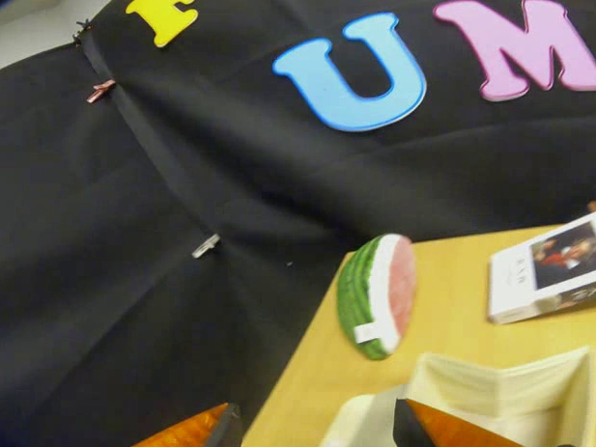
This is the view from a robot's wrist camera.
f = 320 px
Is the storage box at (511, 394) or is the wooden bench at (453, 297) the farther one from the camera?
The wooden bench.

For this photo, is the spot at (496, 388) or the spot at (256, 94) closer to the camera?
The spot at (496, 388).

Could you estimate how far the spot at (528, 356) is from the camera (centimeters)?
35.2 cm.

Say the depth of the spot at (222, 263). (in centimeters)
102.6 cm.

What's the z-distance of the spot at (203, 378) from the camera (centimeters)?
81.1 cm.

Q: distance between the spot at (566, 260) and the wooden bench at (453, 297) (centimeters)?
25.4 cm.

